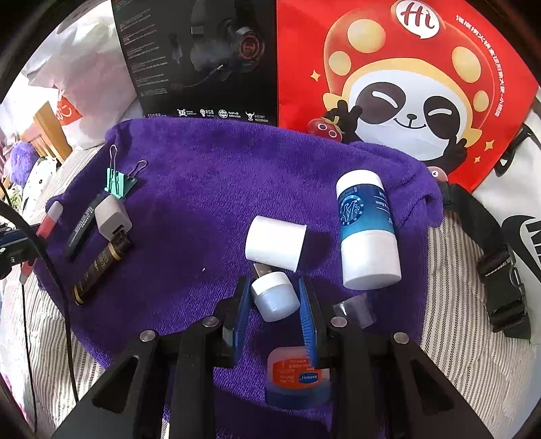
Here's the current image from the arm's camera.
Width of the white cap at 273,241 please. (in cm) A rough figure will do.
About 3 cm.

